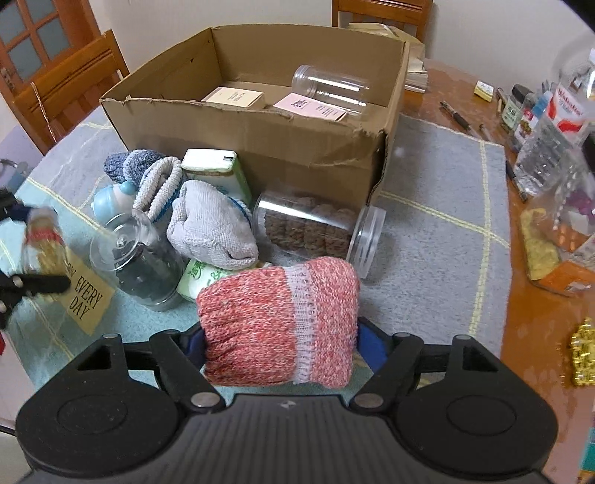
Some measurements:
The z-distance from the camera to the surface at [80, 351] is 19.3 cm.
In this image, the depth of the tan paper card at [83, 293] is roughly 22.2 cm.
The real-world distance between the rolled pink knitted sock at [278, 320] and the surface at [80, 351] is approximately 21.4 cm.
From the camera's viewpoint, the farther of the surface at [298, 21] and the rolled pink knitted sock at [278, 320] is the surface at [298, 21].
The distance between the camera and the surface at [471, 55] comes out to 68.0 cm.
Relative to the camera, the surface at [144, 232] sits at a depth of 16.4 cm.
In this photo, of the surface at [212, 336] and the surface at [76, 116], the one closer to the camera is the surface at [212, 336].
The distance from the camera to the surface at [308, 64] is 30.8 cm.
